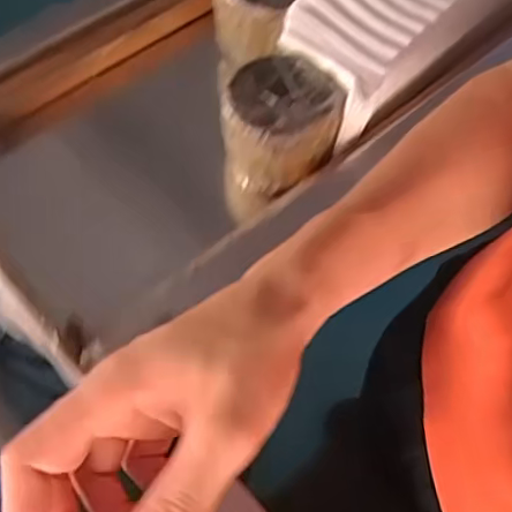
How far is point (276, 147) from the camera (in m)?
0.481
